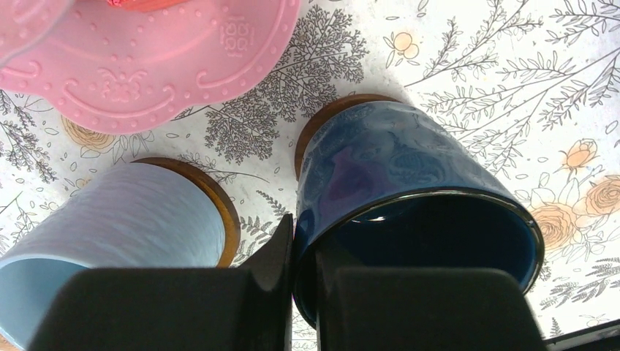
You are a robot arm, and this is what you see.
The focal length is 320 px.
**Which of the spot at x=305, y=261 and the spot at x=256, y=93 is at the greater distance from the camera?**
The spot at x=256, y=93.

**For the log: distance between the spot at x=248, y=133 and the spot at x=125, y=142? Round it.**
About 9 cm.

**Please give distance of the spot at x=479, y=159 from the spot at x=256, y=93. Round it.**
About 15 cm.

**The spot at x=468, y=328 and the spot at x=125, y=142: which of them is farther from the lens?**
The spot at x=125, y=142.

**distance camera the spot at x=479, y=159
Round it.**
About 20 cm.

